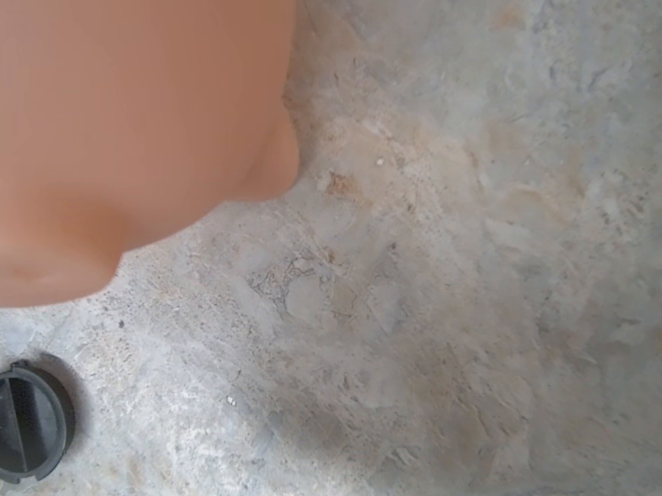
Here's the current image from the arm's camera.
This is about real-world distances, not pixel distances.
- point-to-point distance point (599, 57)–point (386, 346): 90mm
- camera depth of point (608, 431): 129mm
- distance between point (84, 495) and point (407, 354): 112mm
- 3D dist point (231, 298) to point (608, 431): 111mm
